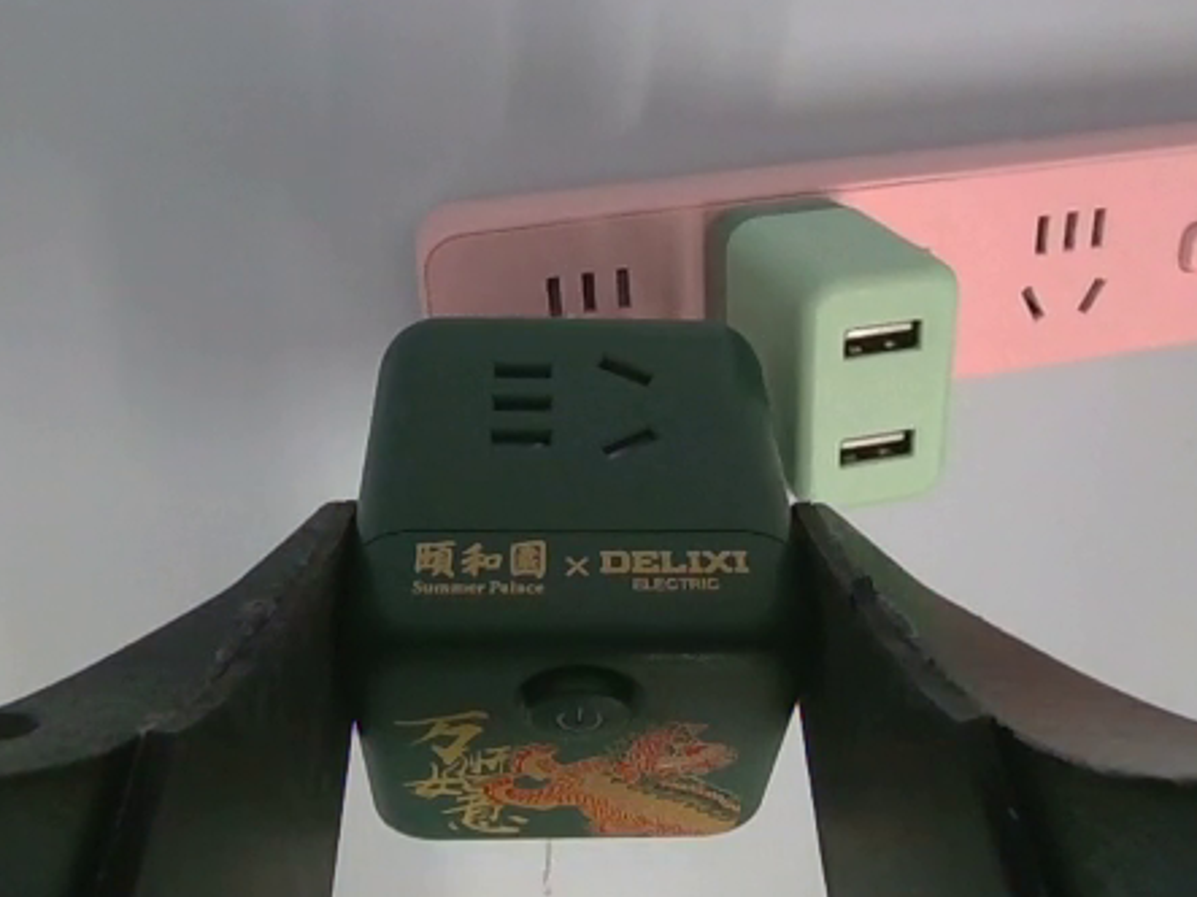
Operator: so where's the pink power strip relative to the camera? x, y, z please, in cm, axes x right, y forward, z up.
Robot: (11.0, 21.1, 3.3)
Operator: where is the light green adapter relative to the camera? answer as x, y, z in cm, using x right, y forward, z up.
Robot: (3.6, 15.4, 1.3)
